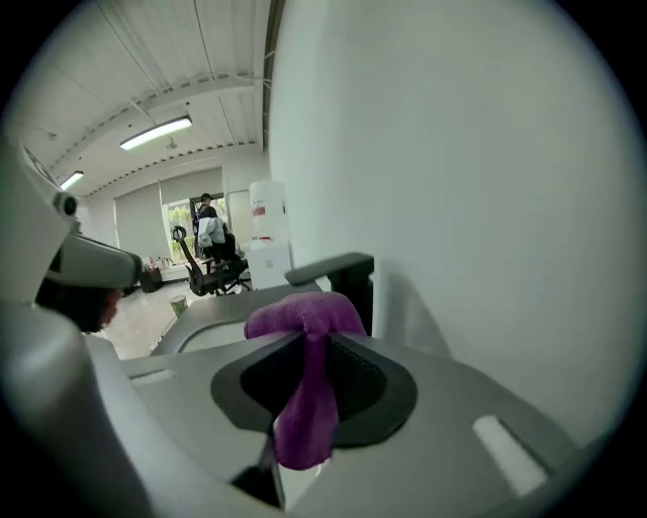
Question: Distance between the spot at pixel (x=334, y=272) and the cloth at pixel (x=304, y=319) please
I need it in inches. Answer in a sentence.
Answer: My estimate is 2.3 inches.

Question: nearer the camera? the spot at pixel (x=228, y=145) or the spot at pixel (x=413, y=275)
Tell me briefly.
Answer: Looks like the spot at pixel (x=413, y=275).

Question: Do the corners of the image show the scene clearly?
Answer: No, the corners are black because the round fisheye view doesn't reach them.

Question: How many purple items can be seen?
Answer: Just one

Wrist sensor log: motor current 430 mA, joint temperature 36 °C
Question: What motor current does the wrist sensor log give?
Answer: 430 mA

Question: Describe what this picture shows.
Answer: A purple cloth is held between dark gripper fingers above a grey surface beside a pale wall, with a bright room, an office chair and a person in the background.

